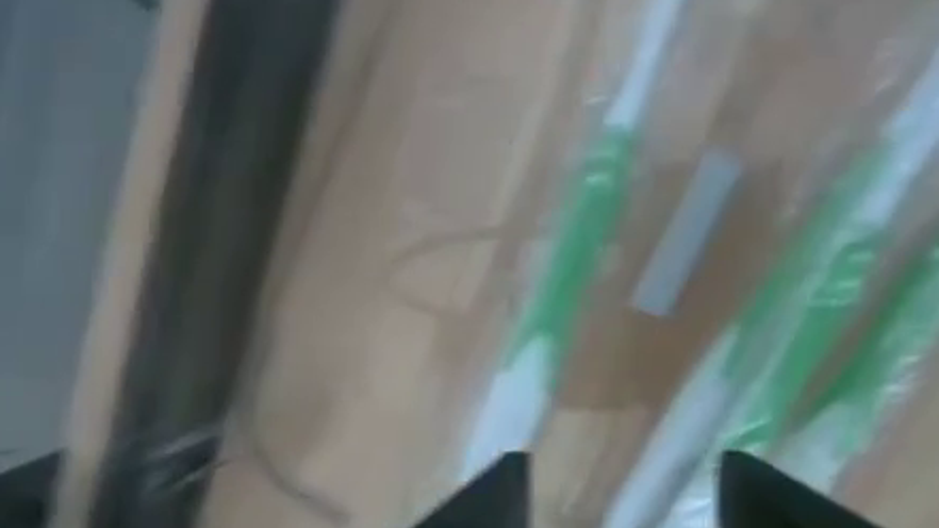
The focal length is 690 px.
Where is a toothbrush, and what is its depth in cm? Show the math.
Position in the image: (514, 409)
Endpoints: (559, 217), (610, 238)
Size in the image = √((610 − 559)² + (238 − 217)²) = 55 px
True size ≈ 1.3 cm
Depth = focal length × true size / size in the image = 690 × 1.3 / 55 = 16.3 cm
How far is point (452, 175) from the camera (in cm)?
17.1
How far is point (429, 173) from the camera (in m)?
0.171
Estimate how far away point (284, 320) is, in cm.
18.4
